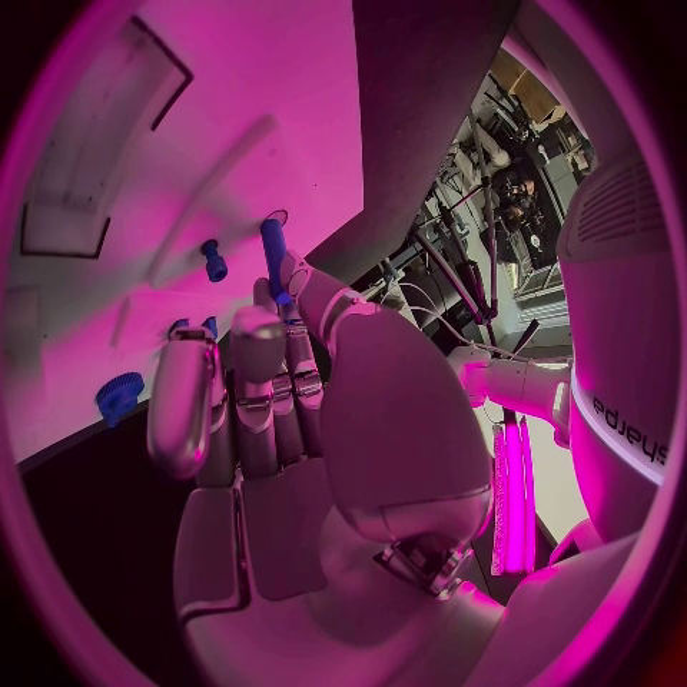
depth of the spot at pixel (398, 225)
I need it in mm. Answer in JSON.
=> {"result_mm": 375}
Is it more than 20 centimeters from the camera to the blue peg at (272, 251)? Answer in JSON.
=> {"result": false}
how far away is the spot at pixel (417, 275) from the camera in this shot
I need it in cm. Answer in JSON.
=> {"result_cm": 136.2}
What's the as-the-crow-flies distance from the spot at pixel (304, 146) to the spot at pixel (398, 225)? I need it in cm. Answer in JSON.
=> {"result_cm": 33.6}
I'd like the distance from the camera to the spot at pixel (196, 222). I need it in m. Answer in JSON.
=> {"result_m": 0.085}
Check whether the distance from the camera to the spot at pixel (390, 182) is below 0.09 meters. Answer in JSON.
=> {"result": false}
